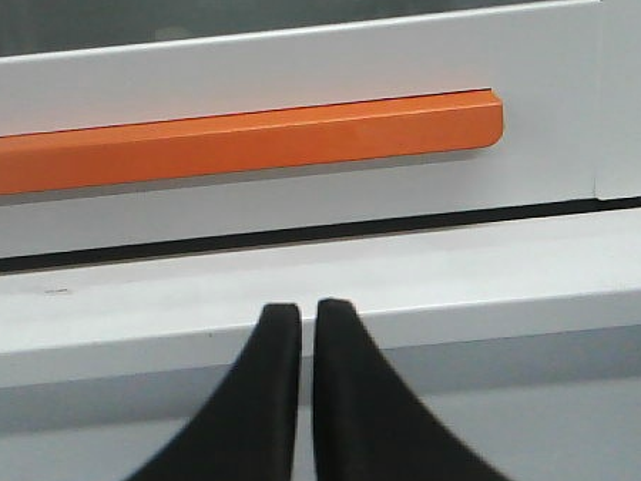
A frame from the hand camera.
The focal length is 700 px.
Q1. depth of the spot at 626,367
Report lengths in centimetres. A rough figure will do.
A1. about 33 centimetres

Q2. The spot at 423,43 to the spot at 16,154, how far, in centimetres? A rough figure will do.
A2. about 20 centimetres

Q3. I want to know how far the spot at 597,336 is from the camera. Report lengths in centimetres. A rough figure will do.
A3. about 33 centimetres

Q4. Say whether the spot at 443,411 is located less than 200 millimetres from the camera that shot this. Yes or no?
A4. no

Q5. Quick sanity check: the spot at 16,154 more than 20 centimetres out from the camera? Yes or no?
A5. yes

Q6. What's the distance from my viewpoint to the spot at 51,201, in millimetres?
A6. about 346 millimetres

